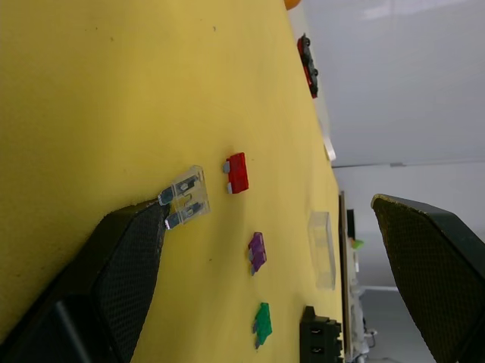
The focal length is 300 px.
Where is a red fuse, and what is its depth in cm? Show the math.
Location: (235, 165)
Edges: (232, 155), (238, 192)
Size in the image = √((238 − 232)² + (192 − 155)²) = 37 px
True size ≈ 1.8 cm
Distance = focal length × true size / size in the image = 300 × 1.8 / 37 = 14.6 cm
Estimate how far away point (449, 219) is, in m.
0.07
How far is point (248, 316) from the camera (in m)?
0.16
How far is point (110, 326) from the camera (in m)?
0.06
